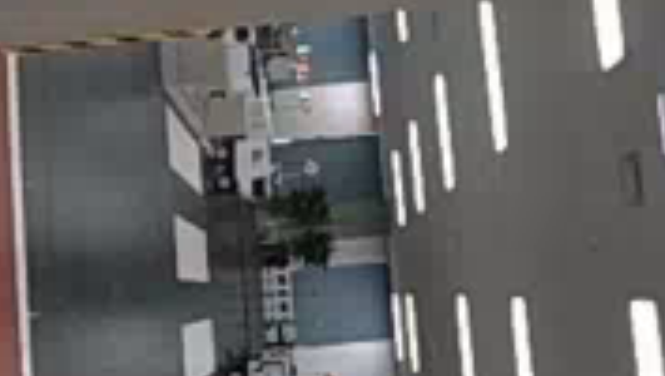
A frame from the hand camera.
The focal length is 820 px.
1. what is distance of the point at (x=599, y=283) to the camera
4.81 m
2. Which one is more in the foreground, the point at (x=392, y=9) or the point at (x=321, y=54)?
The point at (x=392, y=9)
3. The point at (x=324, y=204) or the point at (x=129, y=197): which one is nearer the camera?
The point at (x=129, y=197)
